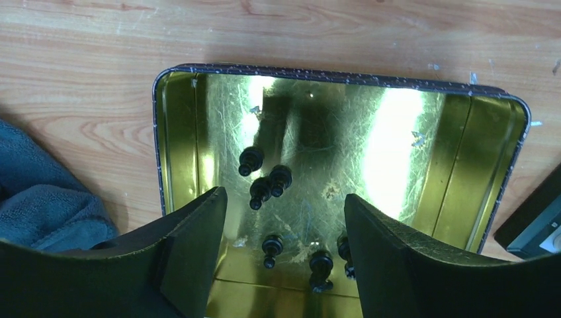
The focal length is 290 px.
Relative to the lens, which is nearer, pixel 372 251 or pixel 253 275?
pixel 372 251

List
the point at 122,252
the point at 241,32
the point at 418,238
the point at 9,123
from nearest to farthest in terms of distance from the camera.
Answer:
the point at 122,252 < the point at 418,238 < the point at 241,32 < the point at 9,123

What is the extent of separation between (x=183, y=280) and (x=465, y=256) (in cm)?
8.1

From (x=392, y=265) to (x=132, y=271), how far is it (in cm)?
6.7

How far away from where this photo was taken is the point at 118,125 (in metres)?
0.200

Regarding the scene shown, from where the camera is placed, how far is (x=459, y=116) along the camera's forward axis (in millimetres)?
170

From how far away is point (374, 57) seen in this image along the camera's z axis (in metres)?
0.168

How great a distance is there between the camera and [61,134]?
207 mm

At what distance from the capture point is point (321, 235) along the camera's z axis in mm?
210

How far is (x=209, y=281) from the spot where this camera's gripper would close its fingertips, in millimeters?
54

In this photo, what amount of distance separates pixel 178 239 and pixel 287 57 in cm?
12.7

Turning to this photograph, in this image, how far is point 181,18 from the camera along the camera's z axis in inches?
6.72

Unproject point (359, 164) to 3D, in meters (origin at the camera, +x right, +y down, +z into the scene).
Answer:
(0.048, 0.002, 0.187)

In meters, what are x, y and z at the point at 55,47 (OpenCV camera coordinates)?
(-0.150, -0.075, 0.185)

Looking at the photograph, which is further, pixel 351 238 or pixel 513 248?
pixel 513 248

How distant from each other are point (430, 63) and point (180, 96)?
146mm

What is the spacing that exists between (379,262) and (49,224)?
223 mm

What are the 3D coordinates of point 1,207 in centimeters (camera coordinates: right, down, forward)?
(-17.6, 2.8, 17.6)

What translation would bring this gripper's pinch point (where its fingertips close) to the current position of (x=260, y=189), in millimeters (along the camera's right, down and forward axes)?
(-16, 0, 42)

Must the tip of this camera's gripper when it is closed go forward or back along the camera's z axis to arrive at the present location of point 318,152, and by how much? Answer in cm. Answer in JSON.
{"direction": "forward", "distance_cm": 3.8}

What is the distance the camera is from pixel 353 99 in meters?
0.173

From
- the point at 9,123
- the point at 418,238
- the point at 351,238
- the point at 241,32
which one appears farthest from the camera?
the point at 9,123

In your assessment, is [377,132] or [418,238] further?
[377,132]

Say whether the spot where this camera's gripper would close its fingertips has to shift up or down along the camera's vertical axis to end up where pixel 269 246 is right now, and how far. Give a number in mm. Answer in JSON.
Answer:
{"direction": "down", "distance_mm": 43}

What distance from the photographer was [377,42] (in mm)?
165

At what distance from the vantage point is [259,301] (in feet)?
0.726

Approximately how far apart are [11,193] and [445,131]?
0.300m
